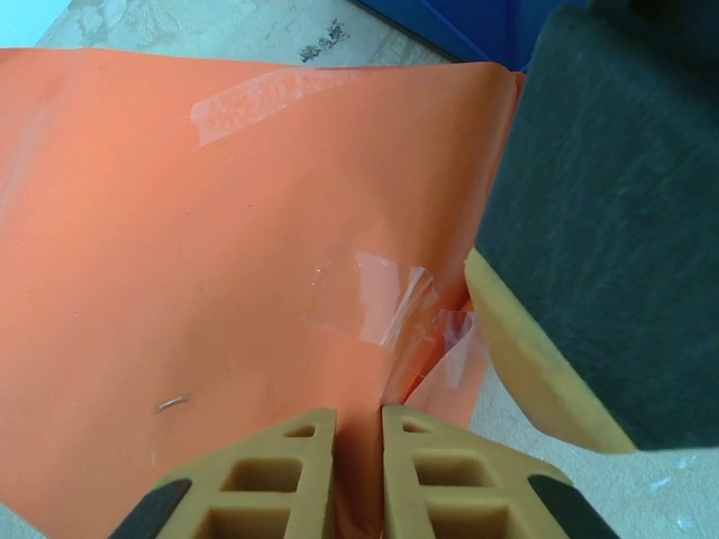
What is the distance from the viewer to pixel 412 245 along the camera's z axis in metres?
0.092

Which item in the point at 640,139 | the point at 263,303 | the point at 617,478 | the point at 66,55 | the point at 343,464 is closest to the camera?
the point at 640,139

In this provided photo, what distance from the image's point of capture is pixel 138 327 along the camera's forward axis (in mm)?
114

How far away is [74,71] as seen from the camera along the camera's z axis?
162 mm

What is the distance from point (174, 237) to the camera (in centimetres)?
11.8

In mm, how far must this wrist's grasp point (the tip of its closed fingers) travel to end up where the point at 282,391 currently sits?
18

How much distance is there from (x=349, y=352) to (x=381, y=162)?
4.4cm

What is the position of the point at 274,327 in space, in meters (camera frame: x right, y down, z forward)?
(-0.018, 0.014, 0.100)

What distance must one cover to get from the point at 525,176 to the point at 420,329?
41 millimetres

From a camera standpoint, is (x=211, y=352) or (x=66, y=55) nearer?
(x=211, y=352)

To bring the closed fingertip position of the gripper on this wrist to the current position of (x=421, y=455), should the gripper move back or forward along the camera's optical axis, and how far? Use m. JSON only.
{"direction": "back", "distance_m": 0.023}

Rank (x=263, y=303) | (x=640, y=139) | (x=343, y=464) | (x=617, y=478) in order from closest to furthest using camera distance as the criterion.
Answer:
(x=640, y=139) < (x=343, y=464) < (x=263, y=303) < (x=617, y=478)

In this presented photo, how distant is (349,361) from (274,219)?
40 mm

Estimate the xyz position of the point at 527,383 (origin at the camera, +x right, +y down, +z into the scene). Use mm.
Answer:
(25, 17, 64)

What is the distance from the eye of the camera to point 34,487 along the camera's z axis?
110 millimetres

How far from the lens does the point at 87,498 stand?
0.345 ft

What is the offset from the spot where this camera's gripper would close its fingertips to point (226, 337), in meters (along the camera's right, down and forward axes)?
(-0.032, -0.017, 0.011)

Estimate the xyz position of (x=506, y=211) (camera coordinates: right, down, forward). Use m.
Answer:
(0.021, -0.008, 0.060)

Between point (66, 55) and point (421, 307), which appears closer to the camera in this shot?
point (421, 307)

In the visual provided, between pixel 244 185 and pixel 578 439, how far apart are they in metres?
0.093

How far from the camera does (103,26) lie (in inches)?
11.71

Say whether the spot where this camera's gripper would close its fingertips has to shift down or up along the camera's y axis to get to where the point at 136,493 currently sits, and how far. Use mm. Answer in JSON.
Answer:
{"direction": "down", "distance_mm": 18}

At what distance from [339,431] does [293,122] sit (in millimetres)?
77

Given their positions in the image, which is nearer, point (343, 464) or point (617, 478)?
point (343, 464)

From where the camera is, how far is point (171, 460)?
0.099 meters

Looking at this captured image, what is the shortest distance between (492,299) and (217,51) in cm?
24.5

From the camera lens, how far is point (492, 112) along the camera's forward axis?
105 millimetres
